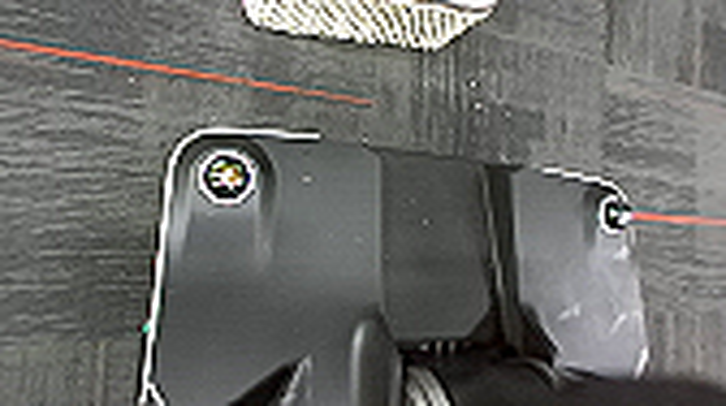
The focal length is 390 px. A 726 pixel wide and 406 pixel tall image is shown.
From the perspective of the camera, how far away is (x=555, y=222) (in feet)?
1.802

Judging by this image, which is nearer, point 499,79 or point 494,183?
point 494,183

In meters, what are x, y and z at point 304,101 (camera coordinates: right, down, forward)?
(-0.097, -0.205, 0.706)

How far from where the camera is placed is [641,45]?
1038mm

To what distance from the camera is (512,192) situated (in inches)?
20.88

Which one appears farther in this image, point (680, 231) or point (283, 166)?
point (680, 231)

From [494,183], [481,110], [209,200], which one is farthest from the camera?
[481,110]

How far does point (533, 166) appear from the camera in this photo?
894 mm

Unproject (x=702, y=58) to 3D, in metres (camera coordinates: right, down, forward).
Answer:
(1.015, -0.459, 1.134)

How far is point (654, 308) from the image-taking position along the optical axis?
3.348 ft

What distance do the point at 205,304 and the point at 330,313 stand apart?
0.127m

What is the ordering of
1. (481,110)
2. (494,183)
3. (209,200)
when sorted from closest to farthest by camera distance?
(209,200)
(494,183)
(481,110)

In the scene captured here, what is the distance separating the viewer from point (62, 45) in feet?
1.884

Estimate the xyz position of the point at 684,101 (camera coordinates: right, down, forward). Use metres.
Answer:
(0.931, -0.320, 1.096)

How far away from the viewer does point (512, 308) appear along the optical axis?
51.0 centimetres

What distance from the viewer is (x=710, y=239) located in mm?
1116

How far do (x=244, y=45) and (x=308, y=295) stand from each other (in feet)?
1.585

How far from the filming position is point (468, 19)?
2.206ft

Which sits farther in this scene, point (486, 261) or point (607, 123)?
point (607, 123)

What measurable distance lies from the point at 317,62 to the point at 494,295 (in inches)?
20.01

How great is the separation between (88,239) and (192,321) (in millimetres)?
325

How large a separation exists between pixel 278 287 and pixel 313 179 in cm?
12.2

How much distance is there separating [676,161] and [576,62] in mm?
433
